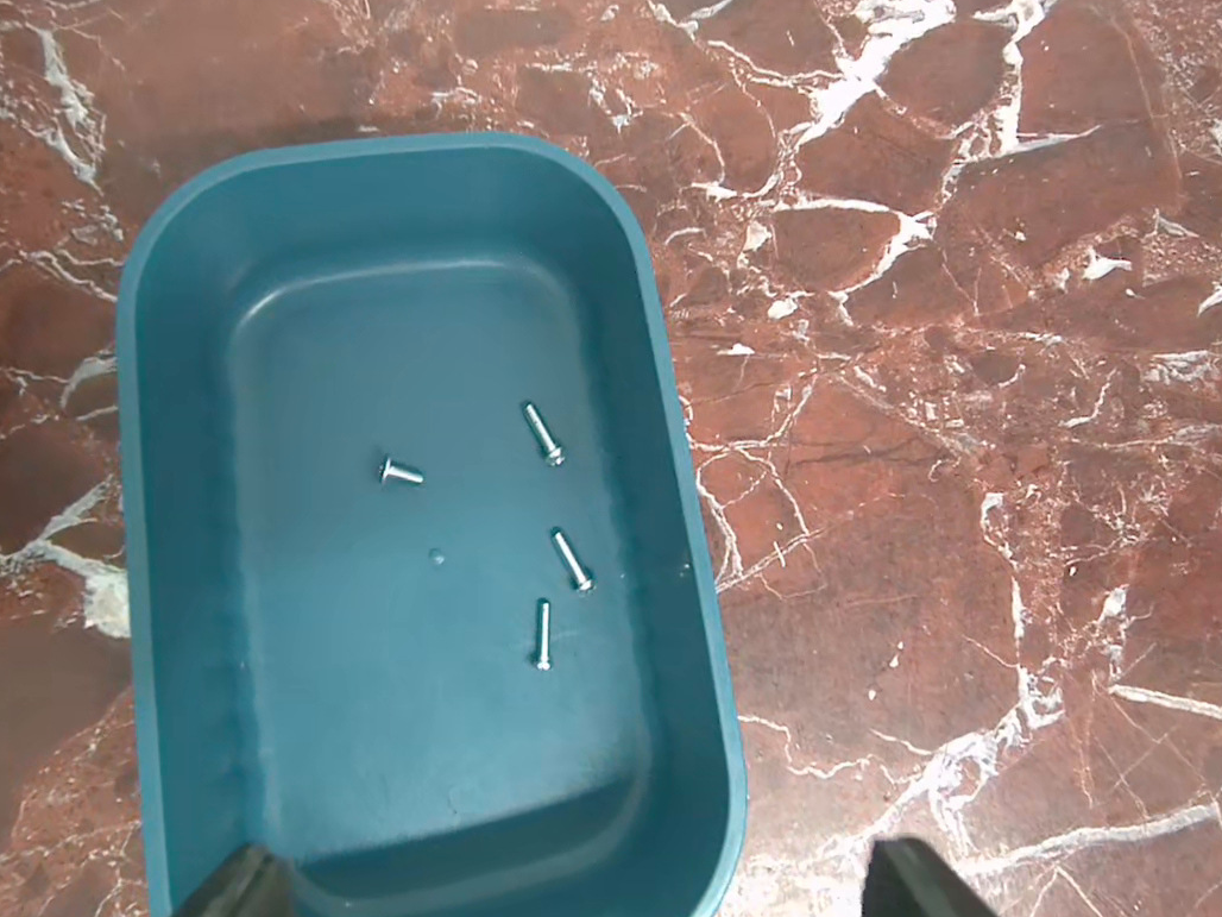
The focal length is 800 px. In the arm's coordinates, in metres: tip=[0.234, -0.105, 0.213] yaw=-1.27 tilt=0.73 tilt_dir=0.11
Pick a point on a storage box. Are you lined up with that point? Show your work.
Storage box: pixel (401, 735)
Going straight down, the gripper lands at: (481, 716)
Offset right in the picture ≈ -0.028 m
Offset up in the picture ≈ -0.006 m
Picture right, in the arm's axes = (cos(yaw), sin(yaw)) = (cos(-1.27), sin(-1.27)) = (0.296, -0.955)
Picture up, in the arm's axes = (-sin(yaw), cos(yaw)) = (0.955, 0.296)
Move = offset right · picture right + offset up · picture up = -0.028 · (0.296, -0.955) + (-0.006) · (0.955, 0.296) = (-0.014, 0.025) m
Target = tip + move = (0.234, -0.105) + (-0.014, 0.025) = (0.220, -0.080) m
Length of the move = √((-0.014)² + 0.025²) = 0.029 m
Lined up (within 0.02 m)? 0.029 ≥ 0.02, so no
